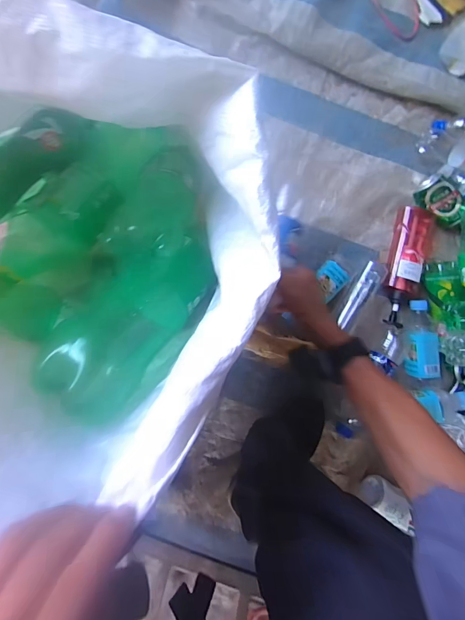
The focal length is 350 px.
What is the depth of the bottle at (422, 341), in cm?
70.2
